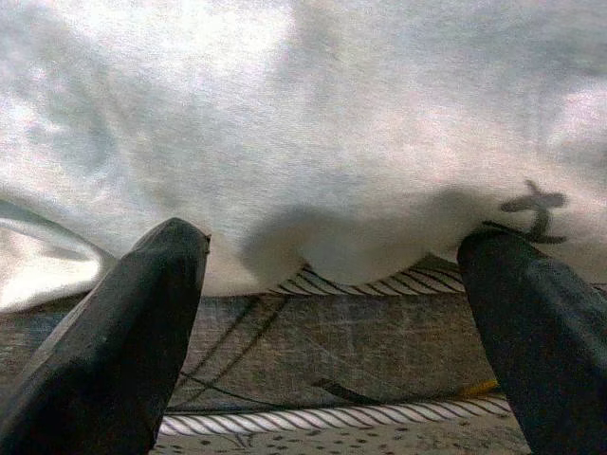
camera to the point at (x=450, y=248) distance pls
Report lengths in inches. The camera is 4.0 in from the point at (x=450, y=248).
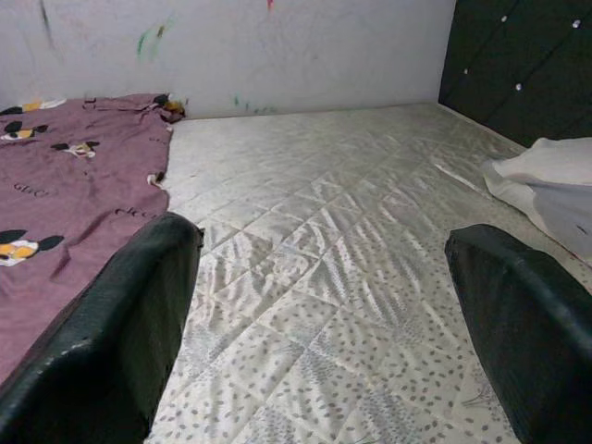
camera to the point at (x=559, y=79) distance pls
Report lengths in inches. The camera is 41.1 in from the point at (x=559, y=79).
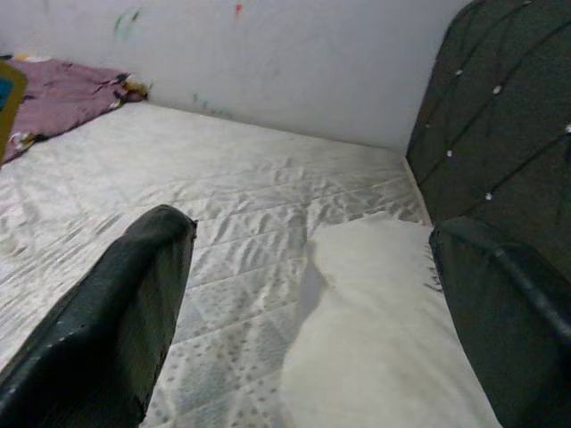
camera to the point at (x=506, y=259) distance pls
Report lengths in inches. The camera is 2.8 in from the point at (x=506, y=259).
